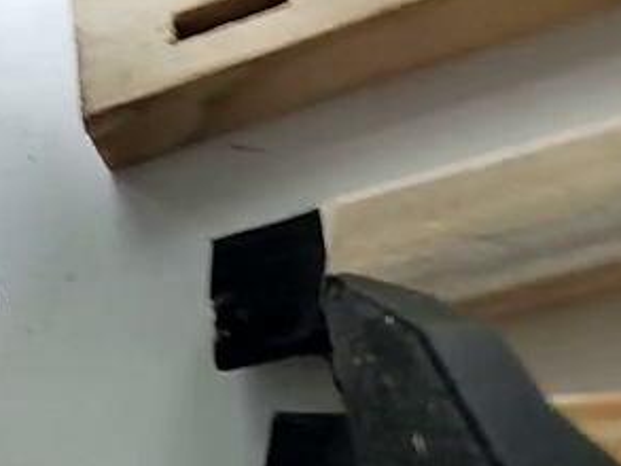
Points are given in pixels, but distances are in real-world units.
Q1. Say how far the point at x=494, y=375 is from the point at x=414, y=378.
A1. Close to 0.3 in.

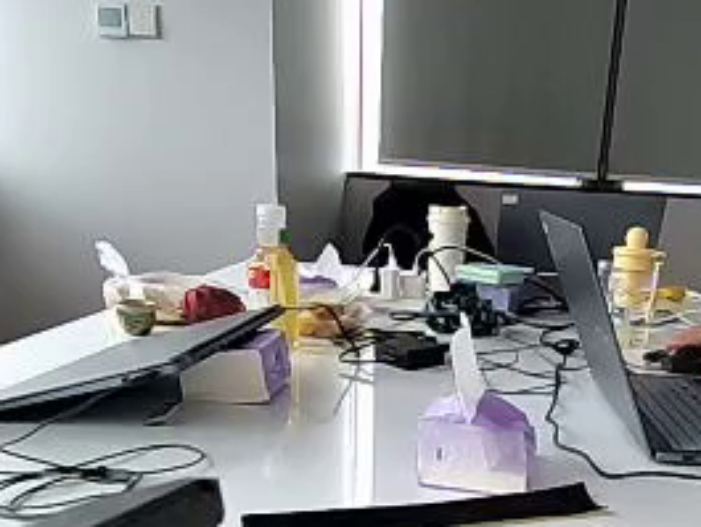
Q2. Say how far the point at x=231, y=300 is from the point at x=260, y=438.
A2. Close to 18.8 in.

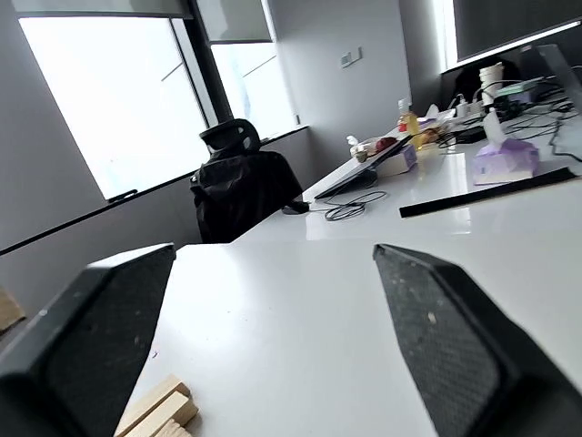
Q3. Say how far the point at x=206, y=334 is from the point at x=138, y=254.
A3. Close to 15.6 in.

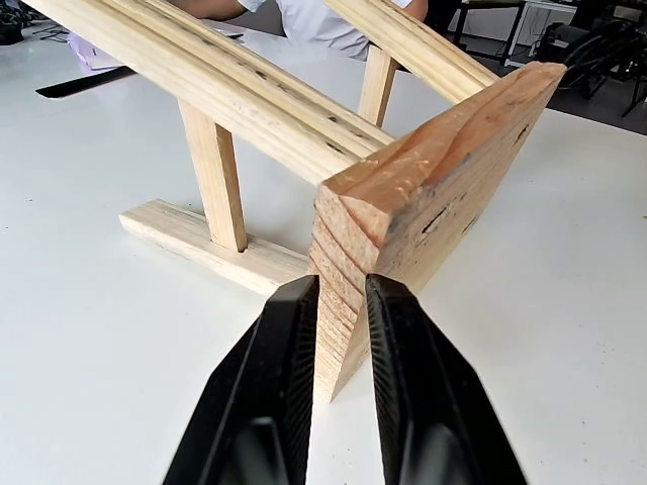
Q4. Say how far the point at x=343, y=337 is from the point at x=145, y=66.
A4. Close to 6.1 in.

